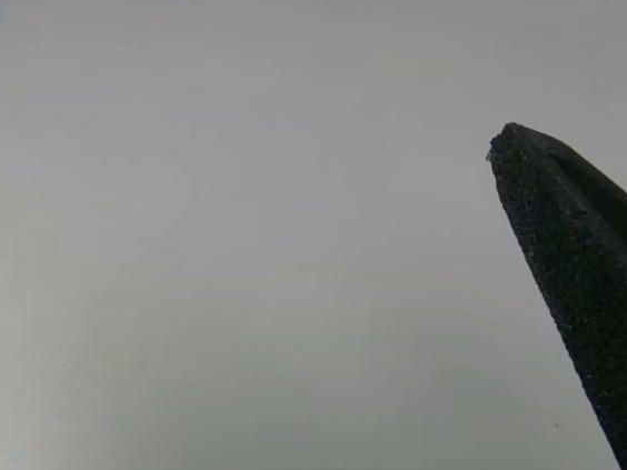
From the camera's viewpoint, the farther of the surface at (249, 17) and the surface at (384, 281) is the surface at (249, 17).
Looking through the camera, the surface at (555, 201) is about 0.112 m away.
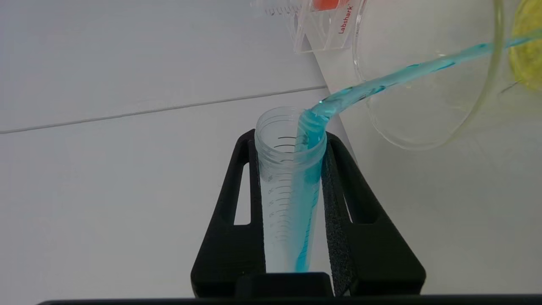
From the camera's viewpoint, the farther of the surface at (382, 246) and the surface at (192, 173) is the surface at (192, 173).
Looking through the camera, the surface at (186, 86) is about 0.426 m away.
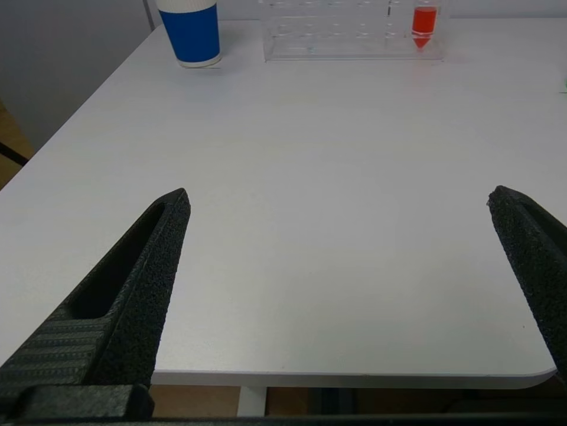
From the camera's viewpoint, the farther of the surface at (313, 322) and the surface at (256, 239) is the surface at (256, 239).
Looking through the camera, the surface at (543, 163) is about 0.323 m away.
